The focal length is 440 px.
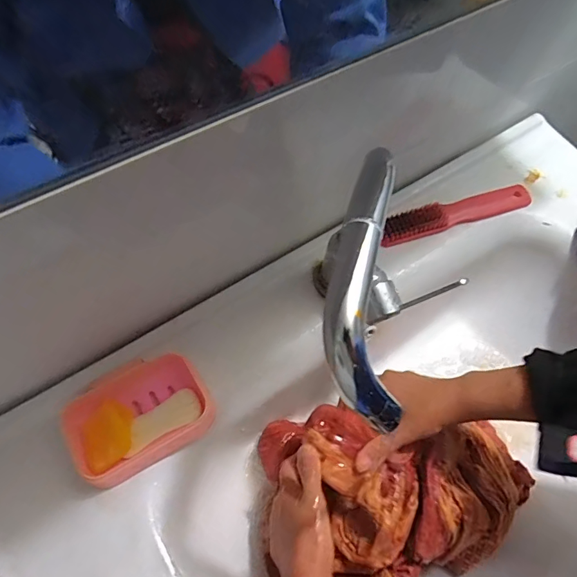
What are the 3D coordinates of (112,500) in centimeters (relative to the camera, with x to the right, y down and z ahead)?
(-15.6, 18.8, 38.8)

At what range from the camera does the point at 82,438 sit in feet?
1.248

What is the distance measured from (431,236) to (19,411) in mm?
470

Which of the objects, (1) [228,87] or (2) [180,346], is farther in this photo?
(1) [228,87]

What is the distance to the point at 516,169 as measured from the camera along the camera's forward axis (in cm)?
58.9

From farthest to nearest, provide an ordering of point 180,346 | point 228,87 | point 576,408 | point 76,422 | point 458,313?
1. point 458,313
2. point 228,87
3. point 180,346
4. point 76,422
5. point 576,408

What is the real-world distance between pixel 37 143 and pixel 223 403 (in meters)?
0.323

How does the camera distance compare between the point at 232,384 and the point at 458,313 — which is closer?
the point at 232,384

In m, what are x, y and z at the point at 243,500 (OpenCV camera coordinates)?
(-0.048, 0.229, 0.468)

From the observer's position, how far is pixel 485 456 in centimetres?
45.8

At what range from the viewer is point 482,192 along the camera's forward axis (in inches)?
22.13

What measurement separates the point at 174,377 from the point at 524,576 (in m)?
0.378

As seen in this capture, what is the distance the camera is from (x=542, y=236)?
0.552 meters

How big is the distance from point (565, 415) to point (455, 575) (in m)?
0.206

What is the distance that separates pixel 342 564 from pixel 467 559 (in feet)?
0.412

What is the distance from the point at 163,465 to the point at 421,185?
1.424 feet

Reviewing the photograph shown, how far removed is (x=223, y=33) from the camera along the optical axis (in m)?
0.470

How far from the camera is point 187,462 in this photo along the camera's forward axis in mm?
433

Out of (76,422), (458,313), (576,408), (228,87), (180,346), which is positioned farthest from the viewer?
(458,313)

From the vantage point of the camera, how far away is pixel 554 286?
55.1cm

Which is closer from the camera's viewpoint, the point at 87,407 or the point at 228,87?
the point at 87,407

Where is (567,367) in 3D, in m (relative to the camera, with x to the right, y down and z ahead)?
(0.224, 0.064, 0.347)

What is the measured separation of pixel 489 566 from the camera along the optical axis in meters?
0.409
